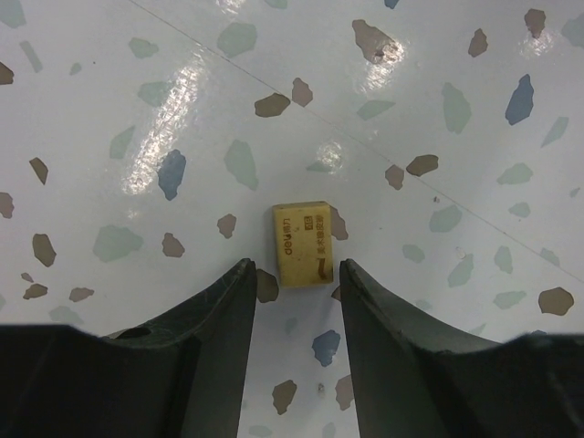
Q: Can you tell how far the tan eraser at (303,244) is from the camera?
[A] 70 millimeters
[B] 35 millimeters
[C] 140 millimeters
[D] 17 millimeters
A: C
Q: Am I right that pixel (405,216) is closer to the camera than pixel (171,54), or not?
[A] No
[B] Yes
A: A
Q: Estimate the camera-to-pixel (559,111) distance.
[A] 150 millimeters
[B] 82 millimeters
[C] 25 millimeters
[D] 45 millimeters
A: A
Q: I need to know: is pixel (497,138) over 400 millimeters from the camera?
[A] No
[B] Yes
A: A
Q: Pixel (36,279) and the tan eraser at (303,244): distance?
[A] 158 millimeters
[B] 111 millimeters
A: B
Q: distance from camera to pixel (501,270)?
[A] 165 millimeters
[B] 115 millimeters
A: A
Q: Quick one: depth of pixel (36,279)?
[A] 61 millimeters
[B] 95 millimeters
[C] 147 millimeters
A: C
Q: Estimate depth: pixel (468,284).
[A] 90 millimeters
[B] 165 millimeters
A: B
